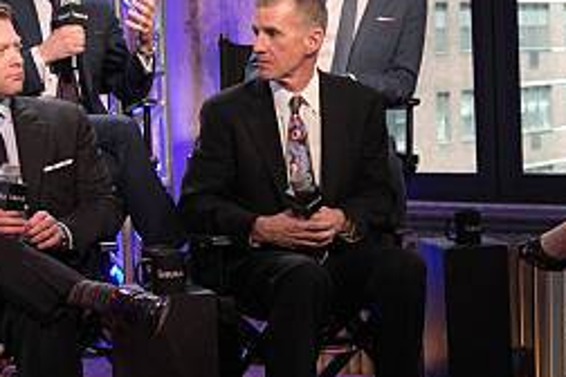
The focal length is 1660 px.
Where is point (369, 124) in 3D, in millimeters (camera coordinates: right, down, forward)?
(225, -167, 4313)

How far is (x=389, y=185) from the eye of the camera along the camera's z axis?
429 centimetres

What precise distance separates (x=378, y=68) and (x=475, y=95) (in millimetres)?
1028

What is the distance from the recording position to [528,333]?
5552 mm

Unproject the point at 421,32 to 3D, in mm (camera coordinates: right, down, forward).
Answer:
(432, -489, 5177)

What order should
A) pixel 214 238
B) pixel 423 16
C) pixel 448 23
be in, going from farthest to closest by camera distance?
pixel 448 23, pixel 423 16, pixel 214 238

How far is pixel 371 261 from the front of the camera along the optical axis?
162 inches

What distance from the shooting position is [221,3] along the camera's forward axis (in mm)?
6629

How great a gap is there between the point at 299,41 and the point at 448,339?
4.25ft

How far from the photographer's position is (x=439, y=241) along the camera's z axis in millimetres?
5196

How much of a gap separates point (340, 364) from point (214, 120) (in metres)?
0.70

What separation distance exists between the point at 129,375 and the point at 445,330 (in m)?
1.24

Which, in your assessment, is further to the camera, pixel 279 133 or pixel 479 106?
pixel 479 106

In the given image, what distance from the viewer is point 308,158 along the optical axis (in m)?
4.26

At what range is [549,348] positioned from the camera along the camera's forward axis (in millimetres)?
5469

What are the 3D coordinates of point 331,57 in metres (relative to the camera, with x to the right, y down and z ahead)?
(0.15, -0.41, 5.21)

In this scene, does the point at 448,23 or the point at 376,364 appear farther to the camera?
the point at 448,23

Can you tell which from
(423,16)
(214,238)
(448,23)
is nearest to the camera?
(214,238)

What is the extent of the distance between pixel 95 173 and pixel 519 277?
1.86 meters

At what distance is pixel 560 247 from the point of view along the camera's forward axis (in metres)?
3.76

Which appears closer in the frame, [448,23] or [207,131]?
[207,131]

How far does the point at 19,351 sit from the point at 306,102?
38.2 inches

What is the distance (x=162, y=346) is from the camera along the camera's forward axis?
4.17 meters
